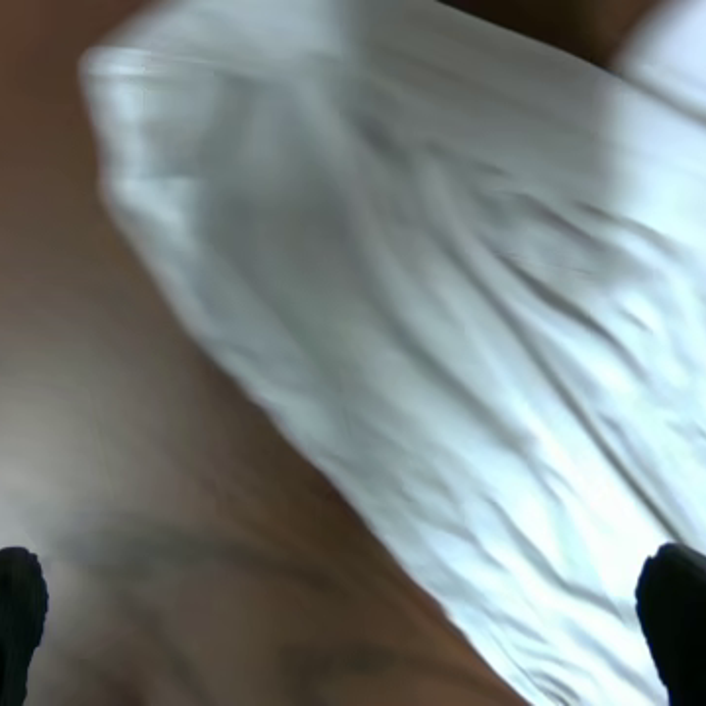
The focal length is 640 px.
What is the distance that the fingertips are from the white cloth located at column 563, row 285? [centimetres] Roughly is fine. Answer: 21 cm.
